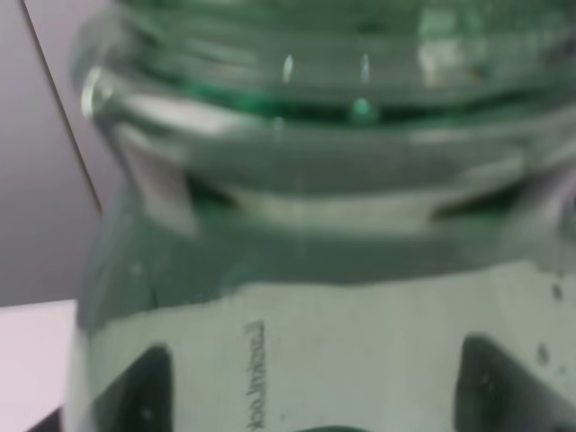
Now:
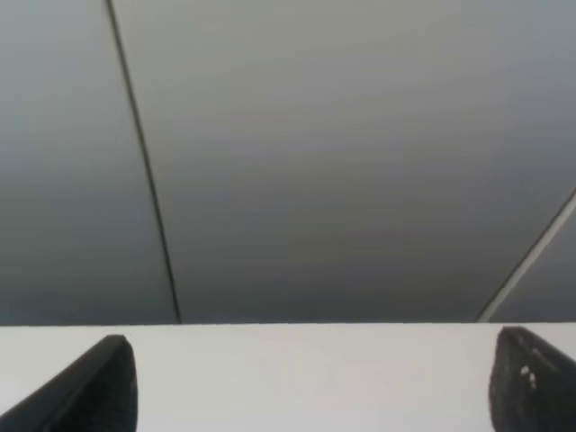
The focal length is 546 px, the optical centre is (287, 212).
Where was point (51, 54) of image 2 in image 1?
out of view
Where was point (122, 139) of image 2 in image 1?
[48, 119]
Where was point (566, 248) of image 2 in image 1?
out of view
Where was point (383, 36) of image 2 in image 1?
out of view
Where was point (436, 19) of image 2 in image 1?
out of view
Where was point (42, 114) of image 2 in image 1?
out of view
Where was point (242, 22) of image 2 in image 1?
out of view
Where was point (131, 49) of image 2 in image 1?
out of view
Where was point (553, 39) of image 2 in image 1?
out of view
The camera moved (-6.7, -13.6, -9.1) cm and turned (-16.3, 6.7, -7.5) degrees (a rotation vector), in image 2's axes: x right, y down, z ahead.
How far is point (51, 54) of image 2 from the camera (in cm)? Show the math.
Match in image 1: out of view, so can't triangulate
Estimated depth ≈ 35.5 cm
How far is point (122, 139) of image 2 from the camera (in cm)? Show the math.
Match in image 1: (48, 119)
Lens distortion: small
With the camera's turn undone = (48, 119) rotated by (16.3, -6.7, 7.5) degrees = (-36, -108)
Parallax in y = -108 − 139 = -247 px
Pixels from centre = -108 − 212 = -320 px
Depth = (focal length × move down − pixels from centre × move ahead) / parallax = (546 × (-13.6) − (-320) × (-9.1)) / (-247) = (-7425.6 − 2912) / (-247) = -10337.6 / (-247) = 41.9 cm
